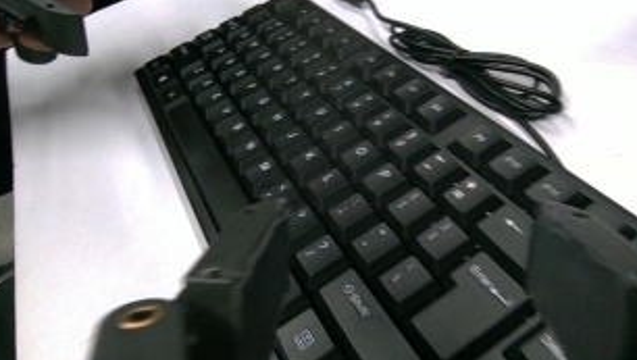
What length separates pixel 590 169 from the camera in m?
0.176

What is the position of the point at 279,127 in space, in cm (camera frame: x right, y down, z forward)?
(-1.8, -2.5, 22.6)

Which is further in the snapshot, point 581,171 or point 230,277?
point 581,171

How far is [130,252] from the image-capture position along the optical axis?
22.3 cm

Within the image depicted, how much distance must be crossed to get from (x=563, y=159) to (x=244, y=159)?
142mm

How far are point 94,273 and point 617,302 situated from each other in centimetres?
21.7

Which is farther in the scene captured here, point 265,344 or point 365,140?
point 365,140

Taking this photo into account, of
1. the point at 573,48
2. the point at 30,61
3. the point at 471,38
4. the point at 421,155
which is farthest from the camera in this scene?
the point at 30,61

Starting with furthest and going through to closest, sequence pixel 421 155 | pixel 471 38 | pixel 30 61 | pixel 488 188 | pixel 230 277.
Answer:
pixel 30 61 → pixel 471 38 → pixel 421 155 → pixel 488 188 → pixel 230 277

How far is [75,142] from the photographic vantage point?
0.308 metres

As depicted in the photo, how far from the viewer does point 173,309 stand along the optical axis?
67 millimetres

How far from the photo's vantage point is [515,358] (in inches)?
4.80

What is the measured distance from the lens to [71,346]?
19.4cm

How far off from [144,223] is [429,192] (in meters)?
0.145

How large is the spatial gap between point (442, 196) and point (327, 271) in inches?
1.99

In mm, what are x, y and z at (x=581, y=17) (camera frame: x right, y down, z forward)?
(154, -95, 253)

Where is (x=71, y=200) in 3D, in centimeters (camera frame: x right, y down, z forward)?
(-13.6, 1.2, 26.5)

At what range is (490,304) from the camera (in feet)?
0.433

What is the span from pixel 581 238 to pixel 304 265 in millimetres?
104

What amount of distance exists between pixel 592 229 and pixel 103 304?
0.196 m

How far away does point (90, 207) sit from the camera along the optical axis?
257 mm

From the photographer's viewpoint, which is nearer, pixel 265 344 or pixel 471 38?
pixel 265 344

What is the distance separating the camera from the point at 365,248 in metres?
0.161
